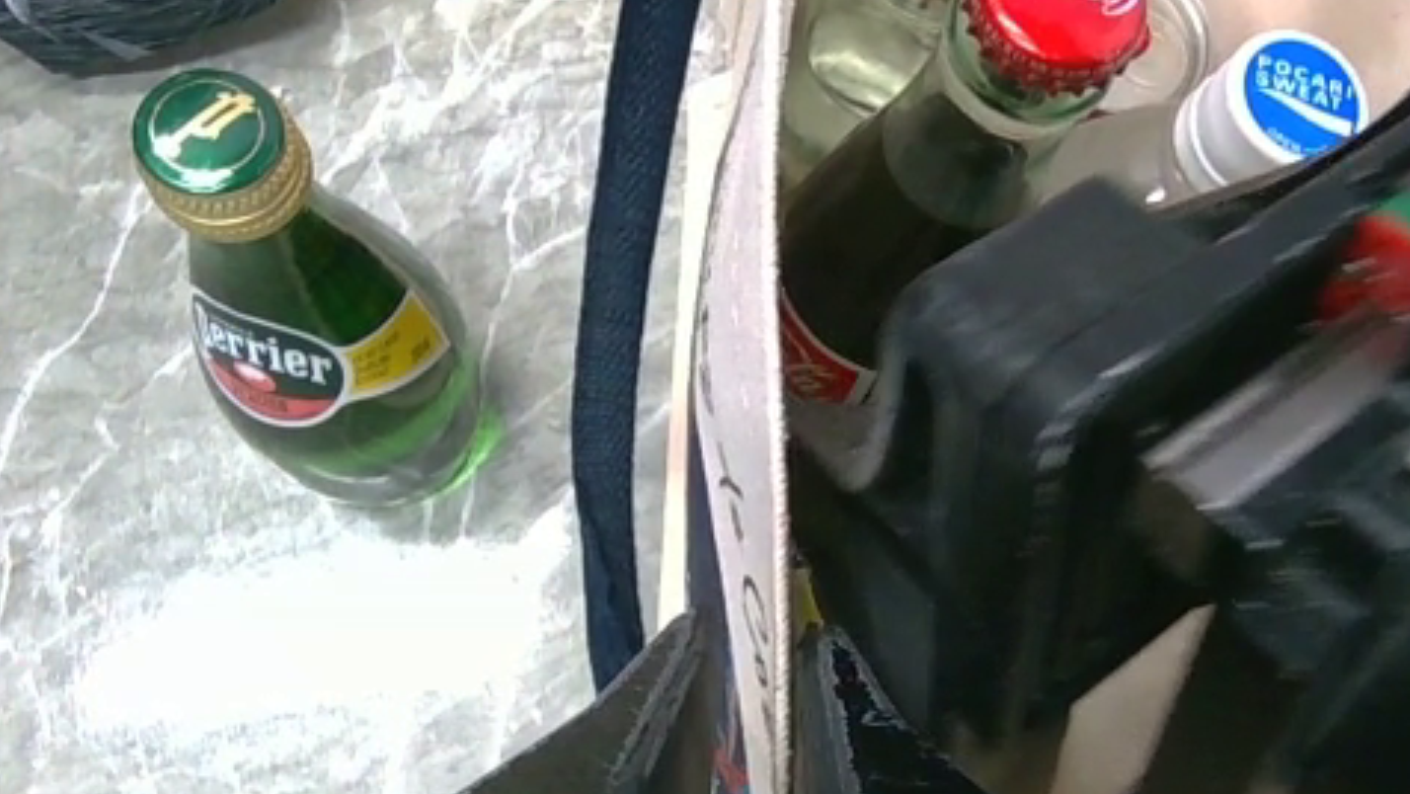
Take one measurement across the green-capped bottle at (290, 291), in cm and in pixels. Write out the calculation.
Real size ≈ 5.2 cm
Edge pixels: (195, 339), (399, 237)
Size in pixels = √((399 - 195)² + (339 - 237)²) = 228 px
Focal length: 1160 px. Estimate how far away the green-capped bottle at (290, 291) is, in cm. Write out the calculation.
Depth = focal length · real size / size in pixels = 1160 · 5.2 / 228 = 26.5 cm
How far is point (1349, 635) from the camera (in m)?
0.081
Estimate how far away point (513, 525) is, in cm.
38.2
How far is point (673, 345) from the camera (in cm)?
39.4
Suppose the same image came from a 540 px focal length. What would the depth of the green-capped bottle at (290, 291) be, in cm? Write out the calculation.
Depth = focal length · real size / size in pixels = 540 · 5.2 / 228 = 12.3 cm
